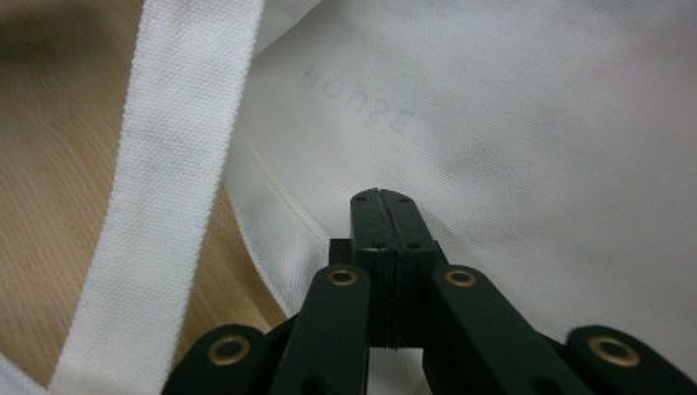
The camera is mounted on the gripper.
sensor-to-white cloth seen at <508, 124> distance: 11.5 cm.
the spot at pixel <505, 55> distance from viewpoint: 11.7 cm.
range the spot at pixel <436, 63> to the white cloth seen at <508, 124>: 3.2 cm.
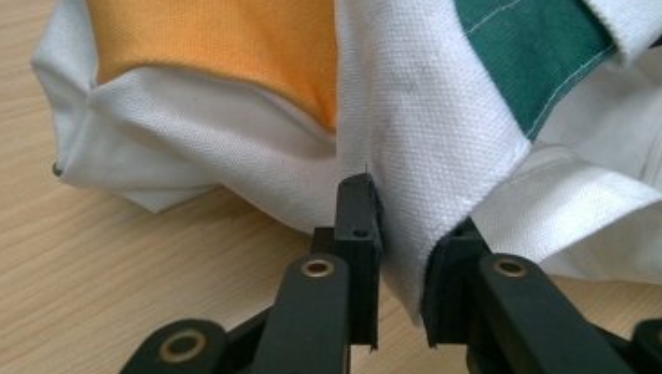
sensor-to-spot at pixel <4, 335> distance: 17.5 cm.
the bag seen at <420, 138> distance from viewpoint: 7.5 cm.
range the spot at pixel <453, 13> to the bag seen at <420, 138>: 2.3 cm.
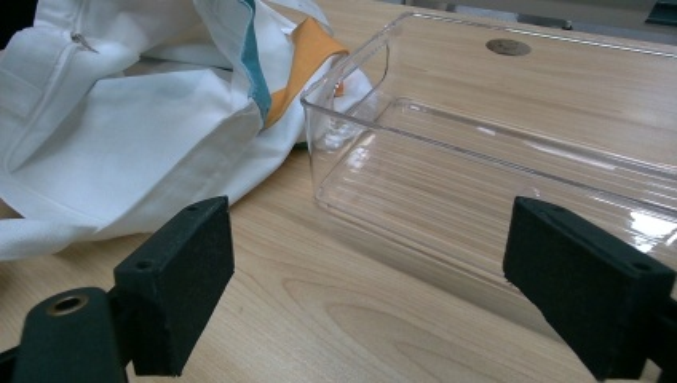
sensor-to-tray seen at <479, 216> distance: 22.2 cm.
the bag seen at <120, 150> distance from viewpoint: 25.5 cm.
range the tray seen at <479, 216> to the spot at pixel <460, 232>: 2.0 cm.
